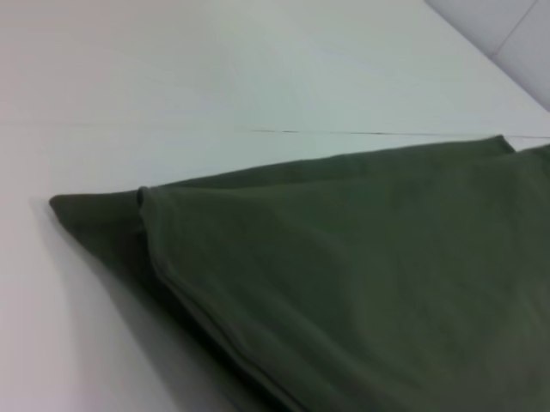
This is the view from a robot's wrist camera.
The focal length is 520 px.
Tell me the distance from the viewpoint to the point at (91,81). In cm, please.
35.6 cm.
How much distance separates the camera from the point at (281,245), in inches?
12.4 in.
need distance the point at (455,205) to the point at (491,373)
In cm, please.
16.2 cm.
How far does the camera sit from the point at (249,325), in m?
0.260 m.
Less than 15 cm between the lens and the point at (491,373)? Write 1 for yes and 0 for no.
0
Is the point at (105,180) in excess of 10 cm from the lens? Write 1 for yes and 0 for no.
1
